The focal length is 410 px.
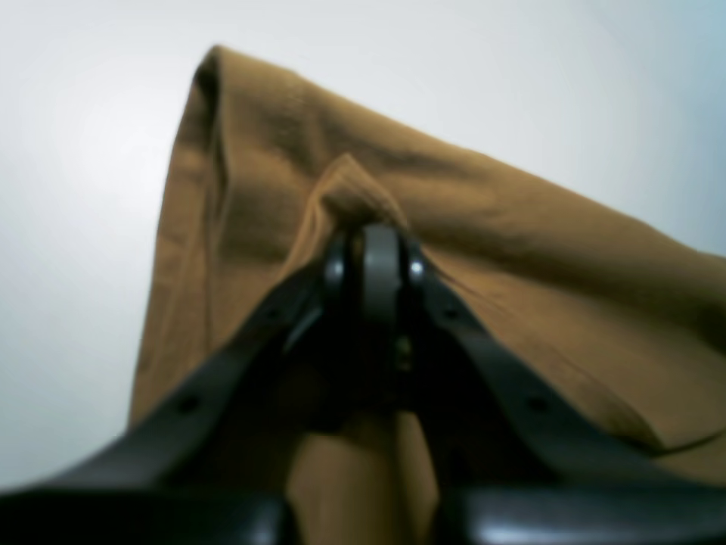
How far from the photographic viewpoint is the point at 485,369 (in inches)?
2.79

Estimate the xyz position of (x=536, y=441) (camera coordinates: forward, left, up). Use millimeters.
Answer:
(56, -24, -23)

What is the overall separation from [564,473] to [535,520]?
1.5 centimetres

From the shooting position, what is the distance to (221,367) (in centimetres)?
7.1

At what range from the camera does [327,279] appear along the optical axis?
0.325 ft

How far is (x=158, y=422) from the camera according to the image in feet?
0.193

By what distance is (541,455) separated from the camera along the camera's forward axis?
0.174 ft

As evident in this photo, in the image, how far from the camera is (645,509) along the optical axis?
0.128 feet

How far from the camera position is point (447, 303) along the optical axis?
9.2cm

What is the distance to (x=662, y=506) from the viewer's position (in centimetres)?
3.9

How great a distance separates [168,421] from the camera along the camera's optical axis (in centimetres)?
5.9

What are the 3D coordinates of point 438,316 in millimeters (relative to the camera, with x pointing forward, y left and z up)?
(88, -16, -9)

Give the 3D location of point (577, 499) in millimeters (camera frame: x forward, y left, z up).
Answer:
(40, -21, -22)
